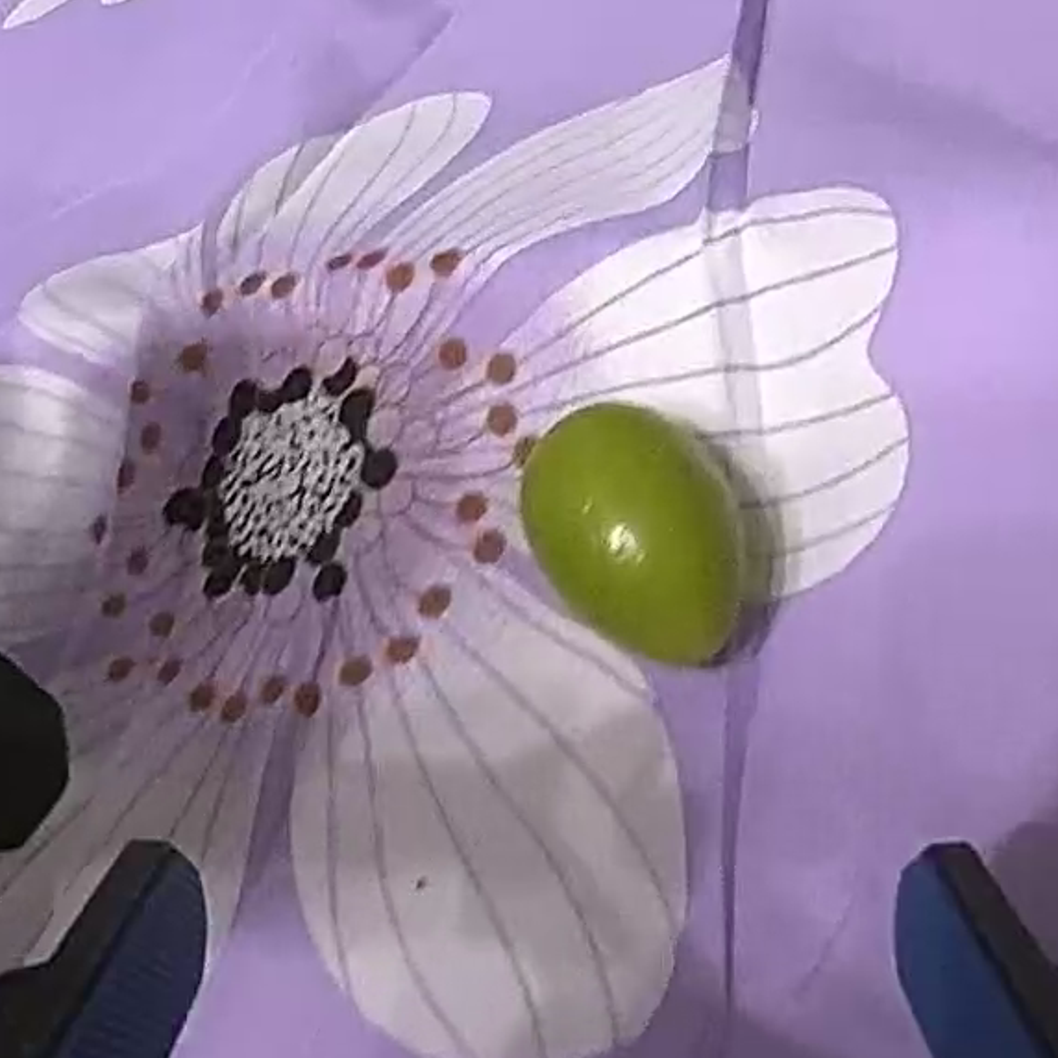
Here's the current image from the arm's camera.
Is the fruit at (633, 513)'s width bigger than 20 mm?
Yes.
How far is the fruit at (633, 513) from where the picture was taken, in mm? Tell me briefly.
171 mm, roughly.
